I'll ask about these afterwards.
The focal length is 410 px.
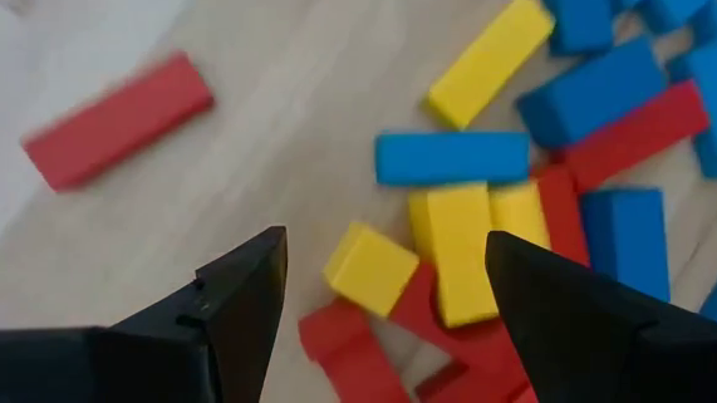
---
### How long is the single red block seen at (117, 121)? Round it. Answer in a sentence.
It measures roughly 3 inches.

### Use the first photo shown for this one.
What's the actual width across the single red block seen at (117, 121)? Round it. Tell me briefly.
Something like 1 inch.

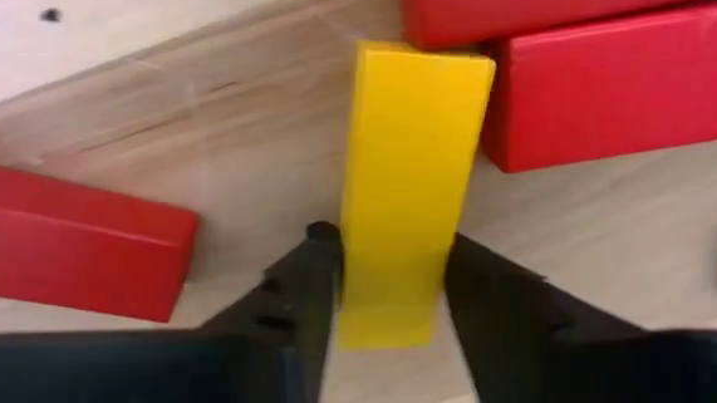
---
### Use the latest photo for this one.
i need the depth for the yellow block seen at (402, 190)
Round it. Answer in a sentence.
It's 3 inches away.

